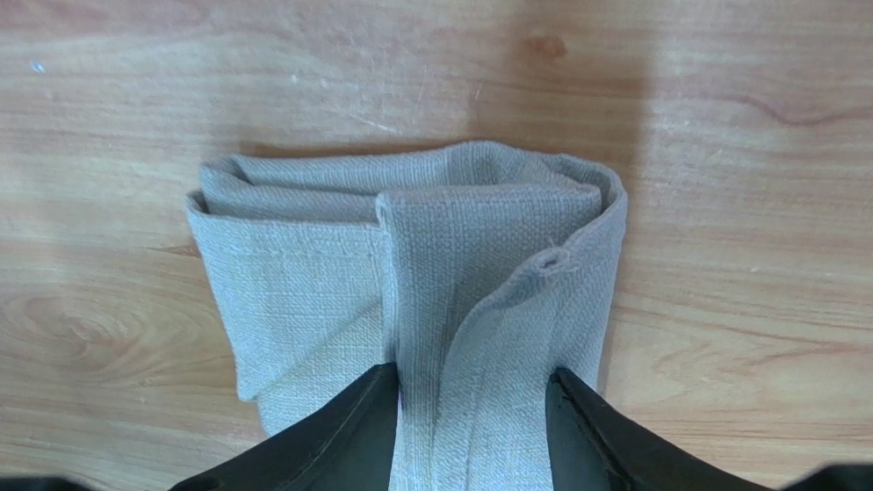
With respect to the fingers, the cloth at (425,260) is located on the left.
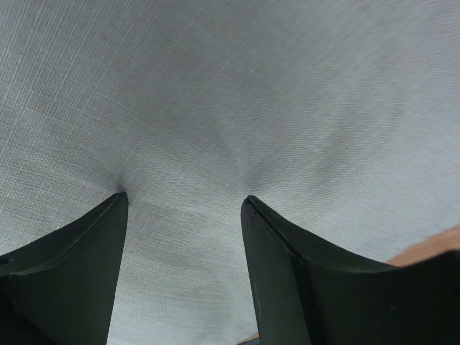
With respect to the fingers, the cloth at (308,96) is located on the right.
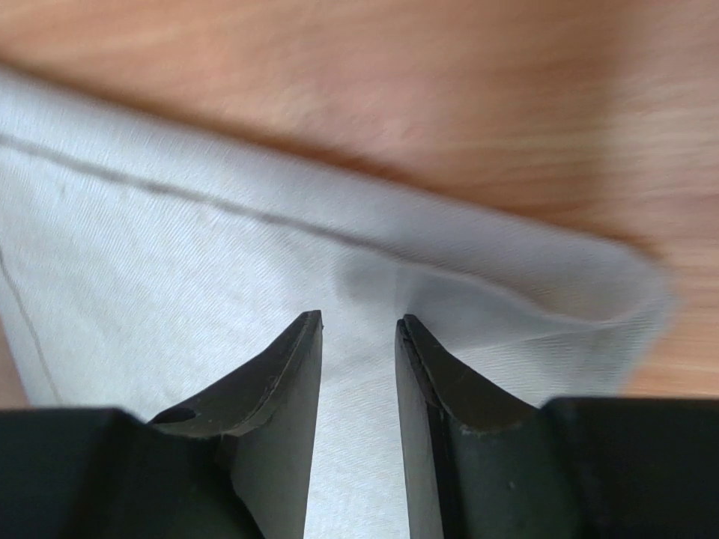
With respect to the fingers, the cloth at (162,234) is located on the left.
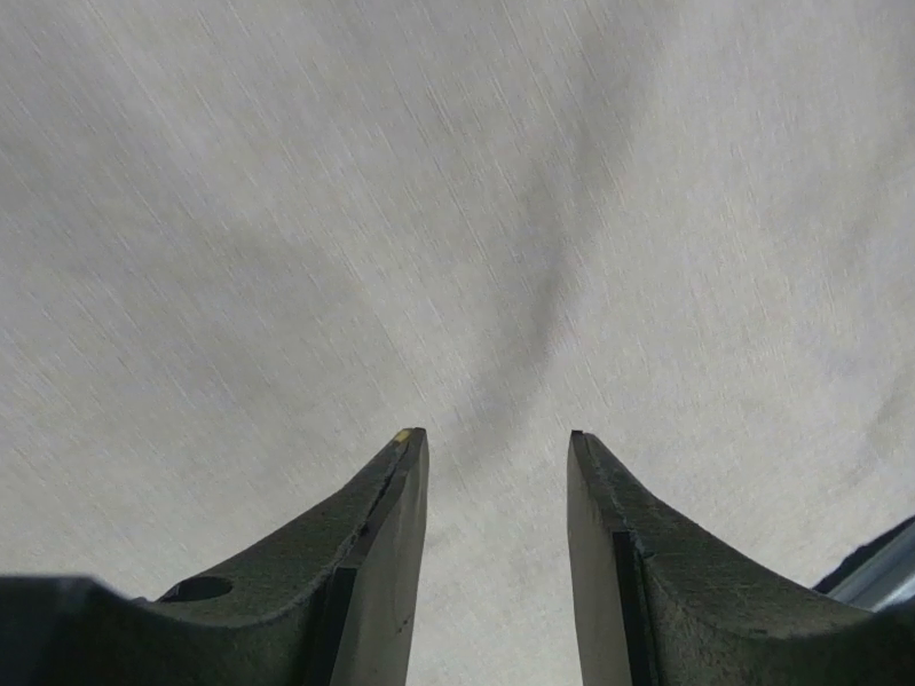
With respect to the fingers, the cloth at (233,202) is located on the left.
